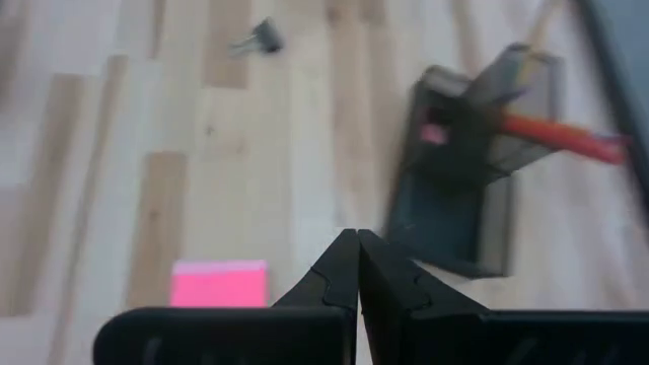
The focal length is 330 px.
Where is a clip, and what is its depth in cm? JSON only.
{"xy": [258, 38], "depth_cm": 36.6}
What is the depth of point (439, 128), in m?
0.374
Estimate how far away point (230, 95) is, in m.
0.339
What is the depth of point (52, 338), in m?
0.245
